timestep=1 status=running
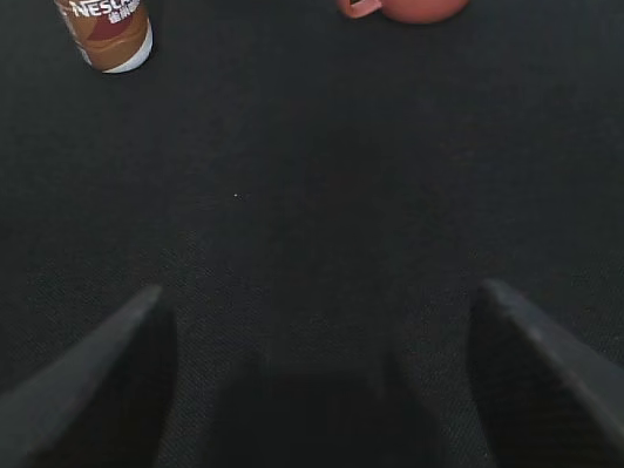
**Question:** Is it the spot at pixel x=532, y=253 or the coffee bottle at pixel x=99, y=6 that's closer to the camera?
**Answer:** The spot at pixel x=532, y=253.

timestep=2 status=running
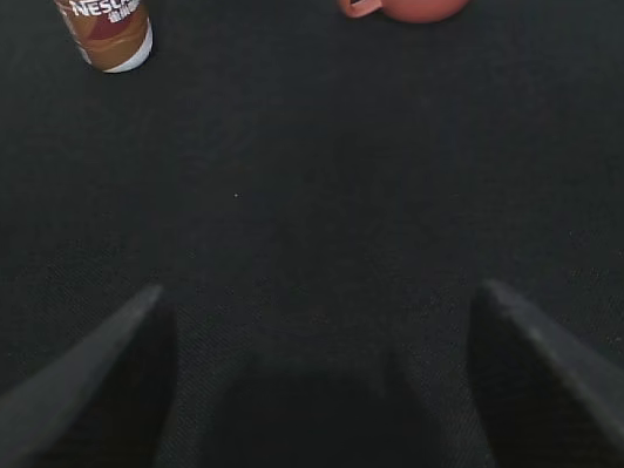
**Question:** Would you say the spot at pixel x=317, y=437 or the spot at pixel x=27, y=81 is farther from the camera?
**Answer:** The spot at pixel x=27, y=81.

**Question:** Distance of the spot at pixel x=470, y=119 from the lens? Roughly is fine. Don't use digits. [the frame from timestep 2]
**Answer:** Thirty-two centimetres.

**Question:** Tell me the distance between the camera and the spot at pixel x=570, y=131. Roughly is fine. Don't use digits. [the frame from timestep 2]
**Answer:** Thirty-one centimetres.

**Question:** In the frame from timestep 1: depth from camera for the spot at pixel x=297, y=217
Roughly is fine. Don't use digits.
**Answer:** Twenty-nine centimetres.

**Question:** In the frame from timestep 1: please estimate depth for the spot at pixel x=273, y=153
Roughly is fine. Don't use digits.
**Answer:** Thirty-two centimetres.

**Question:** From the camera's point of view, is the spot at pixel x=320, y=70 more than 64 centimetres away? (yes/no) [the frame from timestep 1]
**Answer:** No.

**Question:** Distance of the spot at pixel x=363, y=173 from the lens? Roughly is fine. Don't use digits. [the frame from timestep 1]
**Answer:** Thirty-one centimetres.

